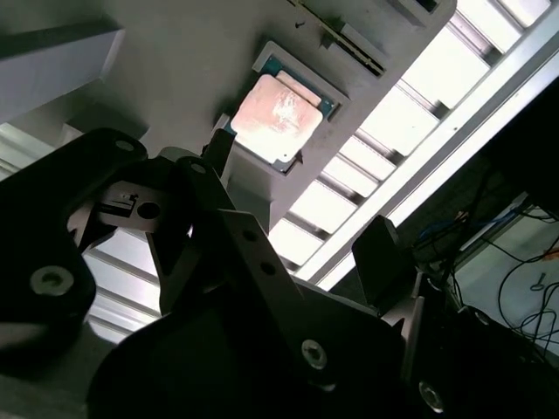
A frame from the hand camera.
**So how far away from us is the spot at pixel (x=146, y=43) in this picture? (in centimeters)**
19.1 centimeters

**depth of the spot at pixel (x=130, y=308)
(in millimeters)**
316 millimeters

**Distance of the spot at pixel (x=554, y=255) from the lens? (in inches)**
46.4 inches

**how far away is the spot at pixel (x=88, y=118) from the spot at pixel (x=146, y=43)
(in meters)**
0.053 meters

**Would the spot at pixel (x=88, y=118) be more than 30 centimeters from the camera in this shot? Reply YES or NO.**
NO

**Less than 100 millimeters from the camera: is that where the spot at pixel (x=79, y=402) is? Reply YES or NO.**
YES

